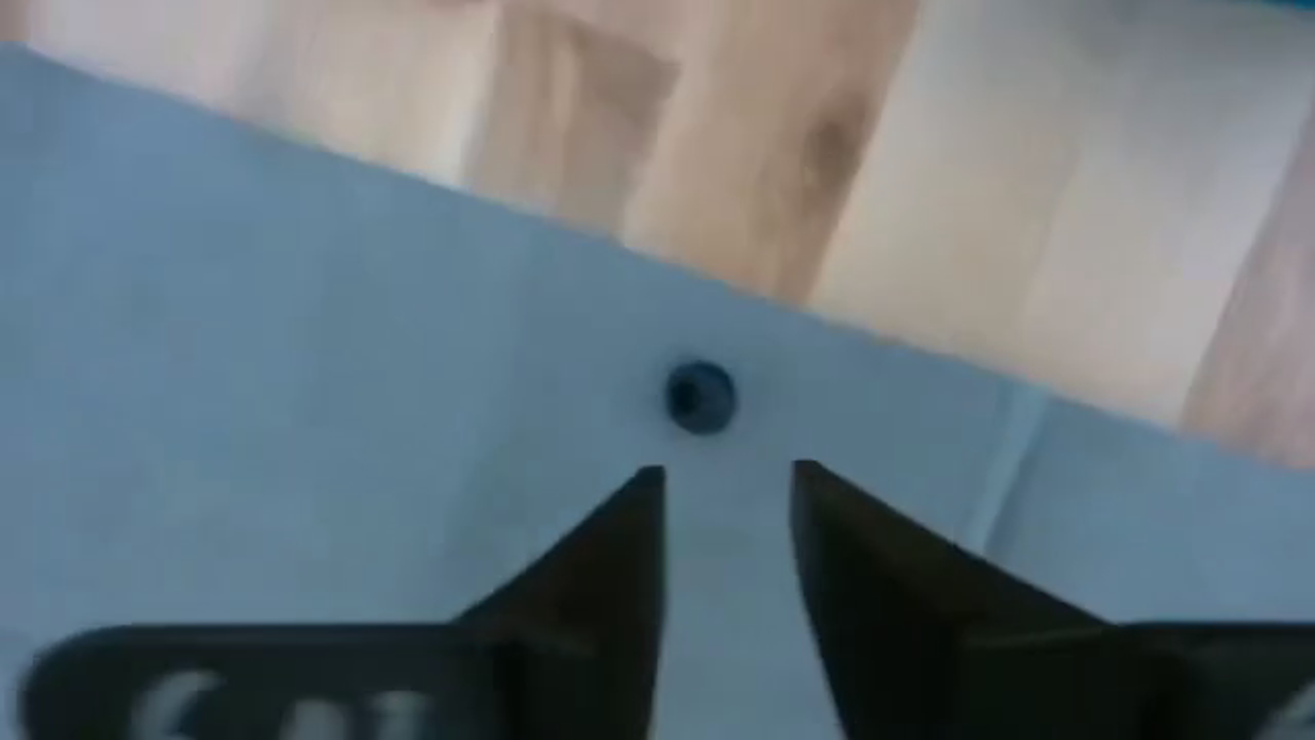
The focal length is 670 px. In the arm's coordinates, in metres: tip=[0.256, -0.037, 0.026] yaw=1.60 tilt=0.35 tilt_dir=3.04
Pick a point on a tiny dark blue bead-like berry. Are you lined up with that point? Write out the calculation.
Tiny dark blue bead-like berry: pixel (699, 397)
Spot straight below the gripper: (703, 462)
Error right in the picture ≈ -0.001 m
Error up in the picture ≈ 0.014 m
Picture right, in the arm's axes = (cos(yaw), sin(yaw)) = (cos(1.60), sin(1.60)) = (-0.029, 1.000)
Picture up, in the arm's axes = (-sin(yaw), cos(yaw)) = (-1.000, -0.029)
Move = error right × picture right + error up × picture up = -0.001 × (-0.029, 1.000) + 0.014 × (-1.000, -0.029) = (-0.014, -0.001) m
Goal = tip + move = (0.256, -0.037) + (-0.014, -0.001) = (0.242, -0.038) m
Distance to move = √((-0.014)² + (-0.001)²) = 0.014 m
Lined up (within 0.02 m)? 0.014 < 0.02, so yes
